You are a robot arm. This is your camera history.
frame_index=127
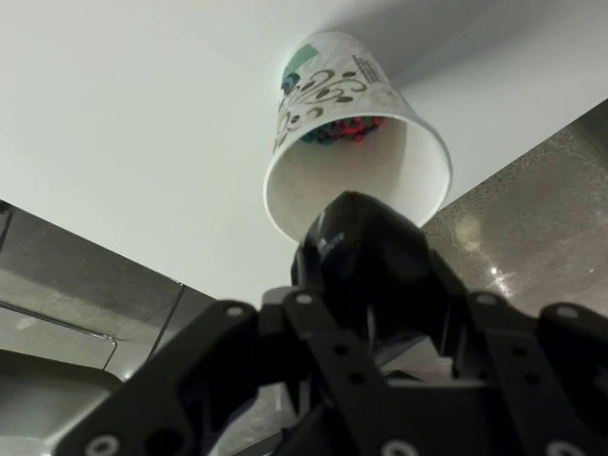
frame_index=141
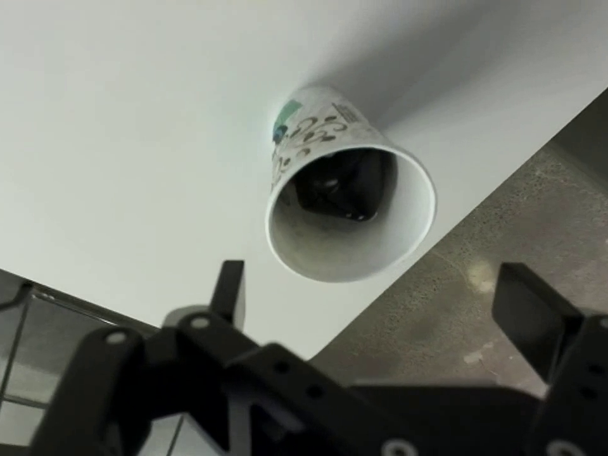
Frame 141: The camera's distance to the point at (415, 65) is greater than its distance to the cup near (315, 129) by 7.1 cm.
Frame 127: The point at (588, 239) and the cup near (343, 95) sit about 186.6 cm from each other.
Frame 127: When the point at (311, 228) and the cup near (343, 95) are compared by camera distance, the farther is the cup near (343, 95).
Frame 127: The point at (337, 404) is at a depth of 8.0 cm.
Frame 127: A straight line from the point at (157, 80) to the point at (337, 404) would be 26.9 cm long.
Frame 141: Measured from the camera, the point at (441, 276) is 168.0 cm away.
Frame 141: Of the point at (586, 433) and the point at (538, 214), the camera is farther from the point at (538, 214).
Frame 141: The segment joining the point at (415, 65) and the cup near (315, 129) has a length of 11.4 cm.
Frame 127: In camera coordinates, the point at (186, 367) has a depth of 9.6 cm.
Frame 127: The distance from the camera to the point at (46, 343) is 194.5 cm.
